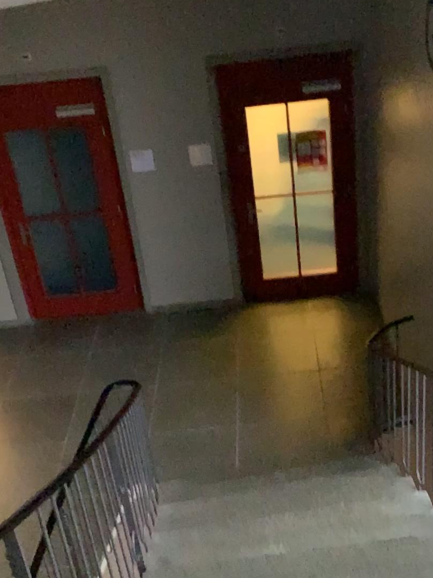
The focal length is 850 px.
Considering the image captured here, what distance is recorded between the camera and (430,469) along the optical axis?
4738 millimetres

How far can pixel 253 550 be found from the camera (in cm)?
428

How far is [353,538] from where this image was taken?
168 inches

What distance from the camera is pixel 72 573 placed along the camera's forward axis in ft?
9.75
